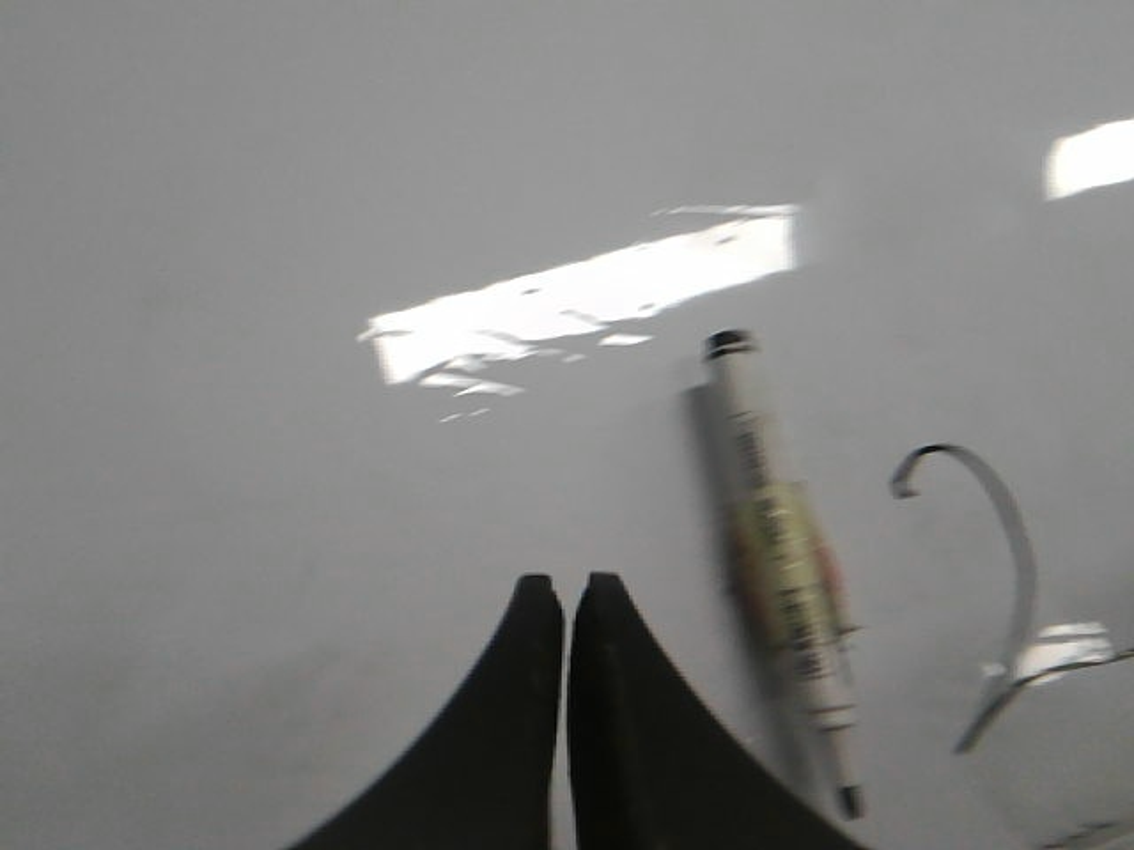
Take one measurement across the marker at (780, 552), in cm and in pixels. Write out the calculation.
Physical size ~ 12.1 cm
Edge pixels: (707, 350), (851, 746)
Size in pixels = sqrt((851 - 707)**2 + (746 - 350)**2) = 421 px
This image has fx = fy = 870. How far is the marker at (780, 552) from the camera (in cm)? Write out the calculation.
Distance = focal length * physical size / size in pixels = 870 * 12.1 / 421 = 25.0 cm
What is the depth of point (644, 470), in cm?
26.2
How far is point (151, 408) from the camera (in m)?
0.24
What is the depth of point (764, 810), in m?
0.07
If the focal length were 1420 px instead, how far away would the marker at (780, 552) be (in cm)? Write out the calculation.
Distance = focal length * physical size / size in pixels = 1420 * 12.1 / 421 = 40.8 cm
